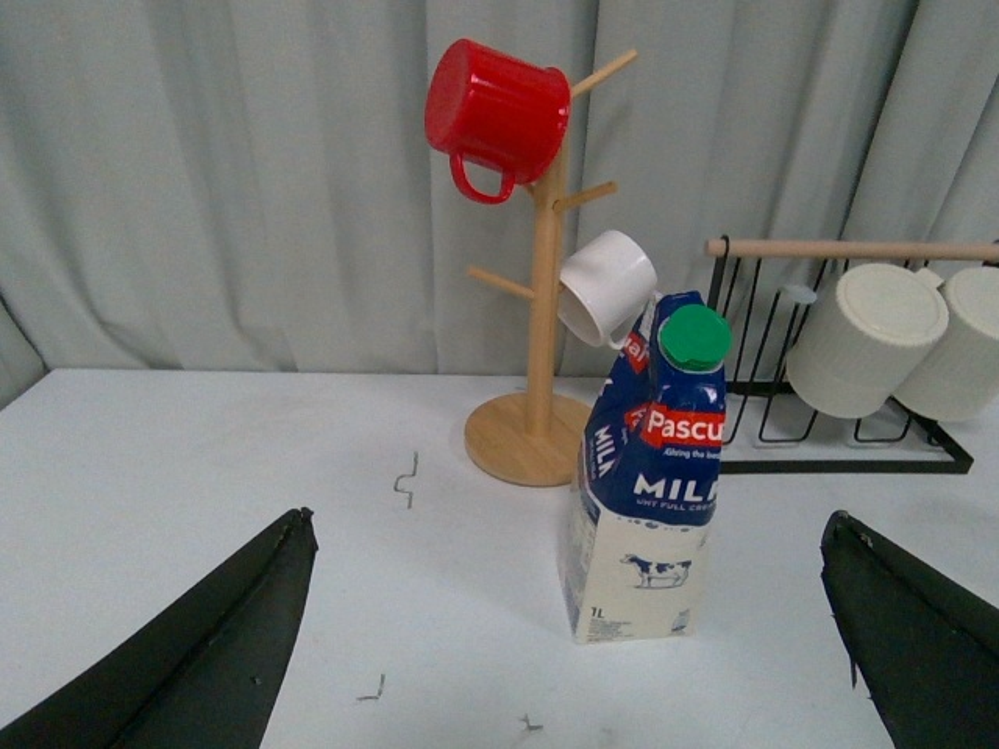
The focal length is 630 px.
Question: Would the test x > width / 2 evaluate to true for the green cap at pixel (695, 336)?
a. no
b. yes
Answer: b. yes

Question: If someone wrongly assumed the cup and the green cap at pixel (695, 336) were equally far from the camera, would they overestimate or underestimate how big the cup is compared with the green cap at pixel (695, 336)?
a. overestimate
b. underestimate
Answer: b. underestimate

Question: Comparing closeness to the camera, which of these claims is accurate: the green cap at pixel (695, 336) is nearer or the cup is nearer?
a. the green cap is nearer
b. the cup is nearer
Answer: a. the green cap is nearer

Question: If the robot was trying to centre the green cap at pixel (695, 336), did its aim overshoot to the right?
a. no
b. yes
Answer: a. no

